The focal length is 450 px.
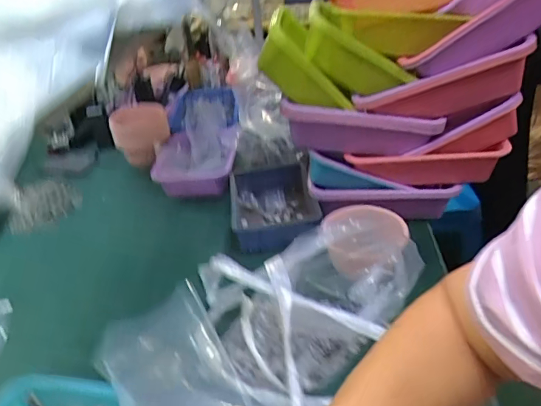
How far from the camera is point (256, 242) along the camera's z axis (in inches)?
34.71

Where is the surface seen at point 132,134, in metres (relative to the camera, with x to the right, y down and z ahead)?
(-0.356, -0.176, 1.164)

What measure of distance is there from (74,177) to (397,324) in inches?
44.50

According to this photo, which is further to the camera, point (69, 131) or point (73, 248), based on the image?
point (69, 131)

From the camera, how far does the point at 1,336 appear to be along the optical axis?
0.823 metres

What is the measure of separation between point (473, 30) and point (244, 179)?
56.2 centimetres

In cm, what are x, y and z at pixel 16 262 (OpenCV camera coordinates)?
(-56.8, 13.4, 101.2)

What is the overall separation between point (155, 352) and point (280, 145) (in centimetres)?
53.5

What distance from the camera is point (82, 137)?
1.476 metres

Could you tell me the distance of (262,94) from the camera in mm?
1050

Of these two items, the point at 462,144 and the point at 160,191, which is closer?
the point at 462,144

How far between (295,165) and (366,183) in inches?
8.88

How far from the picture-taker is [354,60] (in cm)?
66.4

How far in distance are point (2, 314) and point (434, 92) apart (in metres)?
0.850

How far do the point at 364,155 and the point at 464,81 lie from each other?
201 mm

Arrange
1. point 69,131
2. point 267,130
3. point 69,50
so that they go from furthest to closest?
1. point 69,131
2. point 267,130
3. point 69,50

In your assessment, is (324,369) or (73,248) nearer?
(324,369)

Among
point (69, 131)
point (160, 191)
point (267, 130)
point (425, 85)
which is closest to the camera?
point (425, 85)

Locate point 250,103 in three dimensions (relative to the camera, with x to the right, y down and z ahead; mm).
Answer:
(-47, -239, 1086)

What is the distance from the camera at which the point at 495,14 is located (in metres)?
0.612

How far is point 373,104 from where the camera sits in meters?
0.725

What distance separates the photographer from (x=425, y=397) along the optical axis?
0.303 metres

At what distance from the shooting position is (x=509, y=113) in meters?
0.730
